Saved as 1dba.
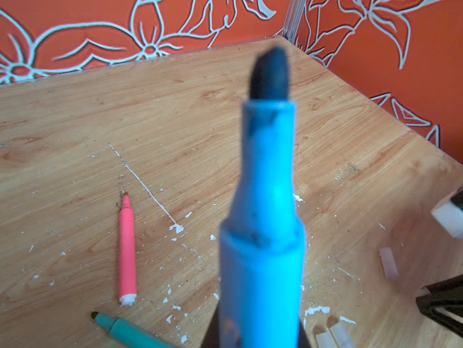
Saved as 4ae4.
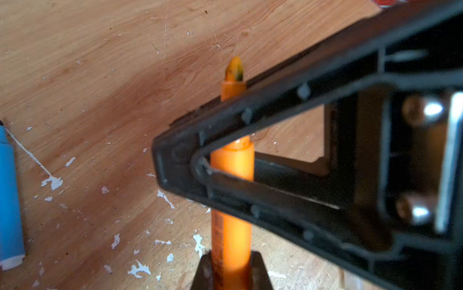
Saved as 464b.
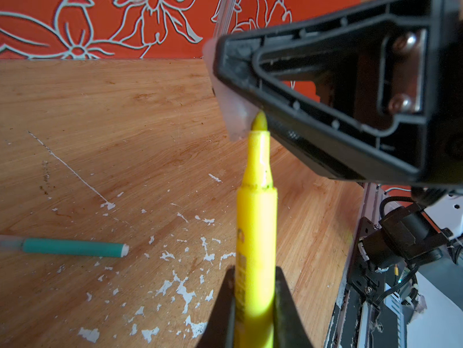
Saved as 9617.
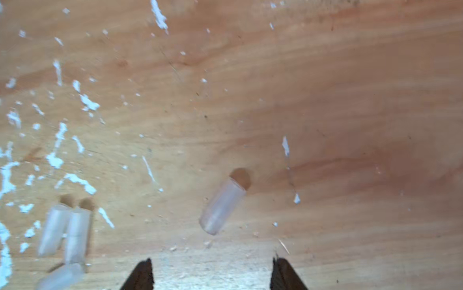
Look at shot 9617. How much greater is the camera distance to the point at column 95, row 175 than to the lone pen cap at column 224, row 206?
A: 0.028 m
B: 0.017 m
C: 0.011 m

A

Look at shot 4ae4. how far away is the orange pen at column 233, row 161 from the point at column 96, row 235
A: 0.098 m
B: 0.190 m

B

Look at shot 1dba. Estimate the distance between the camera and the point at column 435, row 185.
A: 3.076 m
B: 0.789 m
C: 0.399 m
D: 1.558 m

C

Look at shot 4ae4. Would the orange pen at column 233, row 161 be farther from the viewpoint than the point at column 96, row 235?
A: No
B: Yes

A

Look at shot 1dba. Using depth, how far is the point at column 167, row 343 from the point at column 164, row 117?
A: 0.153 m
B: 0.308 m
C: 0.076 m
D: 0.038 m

B

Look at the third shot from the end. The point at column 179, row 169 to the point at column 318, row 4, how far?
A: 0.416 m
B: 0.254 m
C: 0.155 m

A

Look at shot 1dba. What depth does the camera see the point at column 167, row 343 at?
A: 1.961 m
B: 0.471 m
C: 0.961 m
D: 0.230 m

D

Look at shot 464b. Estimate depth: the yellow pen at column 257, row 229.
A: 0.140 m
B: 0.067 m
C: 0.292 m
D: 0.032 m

B

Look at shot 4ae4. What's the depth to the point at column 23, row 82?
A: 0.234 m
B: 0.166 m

A

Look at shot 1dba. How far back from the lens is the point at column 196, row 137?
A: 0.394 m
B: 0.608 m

A

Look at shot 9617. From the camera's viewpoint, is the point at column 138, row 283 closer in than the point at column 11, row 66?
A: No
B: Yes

B

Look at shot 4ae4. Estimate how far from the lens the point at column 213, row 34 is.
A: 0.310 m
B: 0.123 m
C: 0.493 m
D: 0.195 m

A

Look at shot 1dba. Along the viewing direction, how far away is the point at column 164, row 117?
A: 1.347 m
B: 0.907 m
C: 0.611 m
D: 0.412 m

D

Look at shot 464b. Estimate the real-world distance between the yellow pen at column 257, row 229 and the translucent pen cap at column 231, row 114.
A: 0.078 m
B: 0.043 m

B

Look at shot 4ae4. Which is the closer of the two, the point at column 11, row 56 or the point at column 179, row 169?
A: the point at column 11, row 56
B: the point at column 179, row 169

B

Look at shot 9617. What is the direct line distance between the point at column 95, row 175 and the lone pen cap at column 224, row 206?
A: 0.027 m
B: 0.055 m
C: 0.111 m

C

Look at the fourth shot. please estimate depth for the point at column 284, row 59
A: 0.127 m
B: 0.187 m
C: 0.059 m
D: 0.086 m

B

